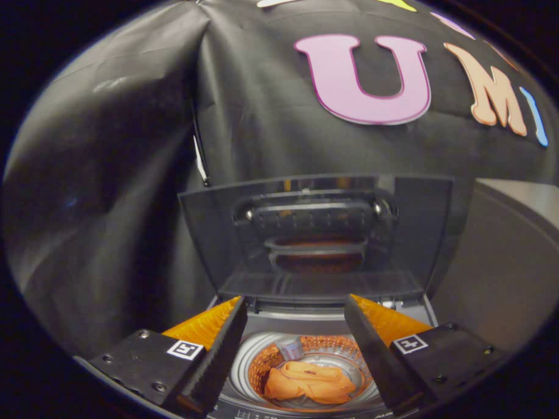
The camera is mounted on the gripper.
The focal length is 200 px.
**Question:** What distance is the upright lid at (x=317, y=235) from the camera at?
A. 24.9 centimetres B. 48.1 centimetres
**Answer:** A. 24.9 centimetres

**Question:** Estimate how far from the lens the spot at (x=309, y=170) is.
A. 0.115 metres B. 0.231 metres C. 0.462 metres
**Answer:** C. 0.462 metres

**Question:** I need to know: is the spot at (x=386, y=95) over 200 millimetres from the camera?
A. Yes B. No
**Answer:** A. Yes

